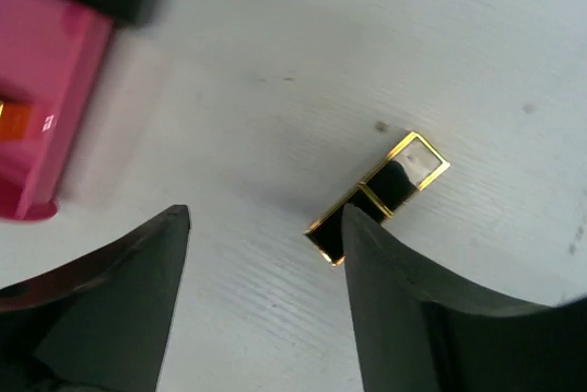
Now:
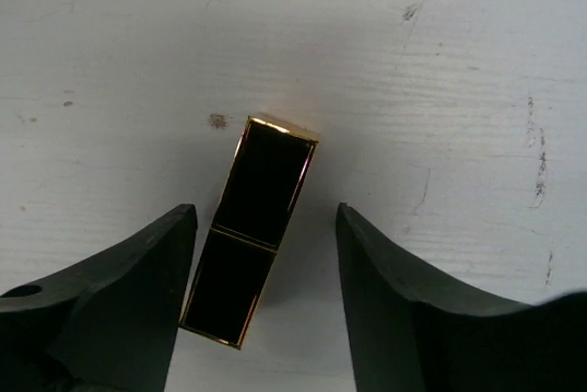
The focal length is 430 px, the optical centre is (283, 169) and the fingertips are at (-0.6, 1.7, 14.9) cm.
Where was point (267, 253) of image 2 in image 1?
[384, 214]
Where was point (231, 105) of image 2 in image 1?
[393, 121]
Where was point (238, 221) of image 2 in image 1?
[379, 188]
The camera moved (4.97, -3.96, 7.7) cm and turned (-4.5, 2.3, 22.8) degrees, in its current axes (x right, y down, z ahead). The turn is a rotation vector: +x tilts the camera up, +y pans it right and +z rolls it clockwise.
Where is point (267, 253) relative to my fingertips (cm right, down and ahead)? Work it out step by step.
In image 1: (384, 214)
Lens distortion: small
Without the rotation = (384, 214) rotated by (4.5, -2.3, -22.8) degrees = (369, 142)
Parallax in y = 142 − 253 = -111 px
Pixels from centre = 142 − 169 = -27 px
Depth = (focal length × move down − pixels from centre × move ahead) ÷ parallax = (430 × (-3.96) − (-27) × 7.7) ÷ (-111) = (-1702.8 − (-207.9)) ÷ (-111) = -1494.9 ÷ (-111) = 13.5 cm
Right of the camera = (x − centre x) × depth ÷ focal length = (267 − 283) × 13.5 ÷ 430 = -0.5 cm
Down from the camera = (y − centre y) × depth ÷ focal length = (253 − 169) × 13.5 ÷ 430 = 2.6 cm
From the fingertips = (right, down, depth) − fingertips = (-0.5, 2.6, 13.5) − (-0.6, 1.7, 14.9) = (0.1, 0.9, -1.4) cm
Between the fingers? yes
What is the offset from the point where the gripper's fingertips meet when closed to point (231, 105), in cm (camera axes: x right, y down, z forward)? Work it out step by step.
In image 1: (393, 121)
Lens distortion: small
Without the rotation = (393, 121) rotated by (4.5, -2.3, -22.8) degrees = (343, 52)
Parallax in x = 343 − 231 = 112 px
Pixels from centre = 343 − 283 = 60 px
Depth = (focal length × move right − pixels from centre × move ahead) ÷ parallax = (430 × 4.97 − 60 × 7.7) ÷ 112 = (2137.1 − 462) ÷ 112 = 1675.1 ÷ 112 = 15.0 cm
Right of the camera = (x − centre x) × depth ÷ focal length = (231 − 283) × 15.0 ÷ 430 = -1.8 cm
Down from the camera = (y − centre y) × depth ÷ focal length = (105 − 169) × 15.0 ÷ 430 = -2.2 cm
From the fingertips = (right, down, depth) − fingertips = (-1.8, -2.2, 15.0) − (-0.6, 1.7, 14.9) = (-1.2, -3.9, 0.1) cm
Between the fingers? no
